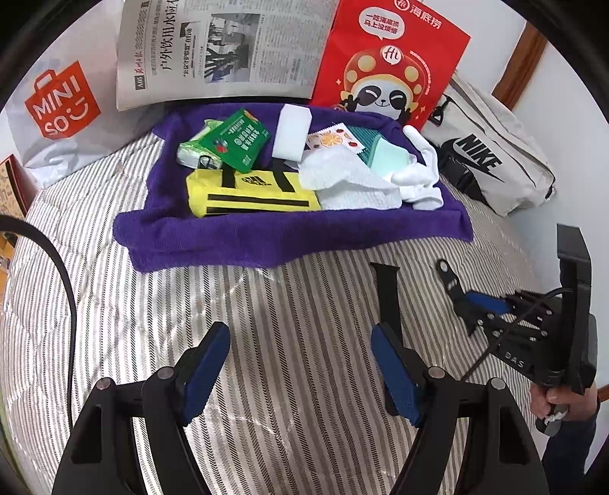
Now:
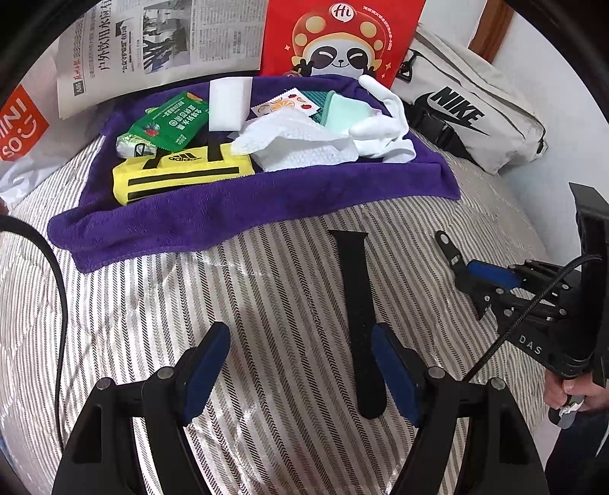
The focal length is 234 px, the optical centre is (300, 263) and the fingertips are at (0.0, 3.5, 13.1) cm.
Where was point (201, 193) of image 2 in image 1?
[279, 220]
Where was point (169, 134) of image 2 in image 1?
[236, 153]
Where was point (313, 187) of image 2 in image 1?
[366, 226]
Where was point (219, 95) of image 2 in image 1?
[287, 127]
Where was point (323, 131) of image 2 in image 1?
[375, 177]
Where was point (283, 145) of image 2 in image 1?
[343, 186]
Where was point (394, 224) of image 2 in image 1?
[419, 260]
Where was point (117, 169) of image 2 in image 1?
[192, 180]
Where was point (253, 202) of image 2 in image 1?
[319, 234]
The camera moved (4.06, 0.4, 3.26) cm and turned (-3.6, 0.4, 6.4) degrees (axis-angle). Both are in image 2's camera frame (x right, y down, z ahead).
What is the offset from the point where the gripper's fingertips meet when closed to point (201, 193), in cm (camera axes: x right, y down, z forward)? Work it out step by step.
In image 1: (279, 220)
Lens distortion: too large to triangulate
Estimated depth ≈ 12.8 cm
Right of the camera ≈ -6.0 cm
Down from the camera ≈ -4.3 cm
From the fingertips = (right, down, depth) − fingertips = (-6.0, -4.3, 12.8) − (0.0, 3.5, 13.1) = (-6.0, -7.8, -0.3) cm
If I closed now, would that point be between the fingertips? no
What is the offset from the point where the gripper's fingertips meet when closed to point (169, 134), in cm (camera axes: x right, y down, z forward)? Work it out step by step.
In image 1: (236, 153)
Lens distortion: too large to triangulate
Estimated depth ≈ 15.7 cm
Right of the camera ≈ -11.4 cm
Down from the camera ≈ -11.2 cm
From the fingertips = (right, down, depth) − fingertips = (-11.4, -11.2, 15.7) − (0.0, 3.5, 13.1) = (-11.4, -14.7, 2.6) cm
If I closed now, would that point be between the fingertips? no
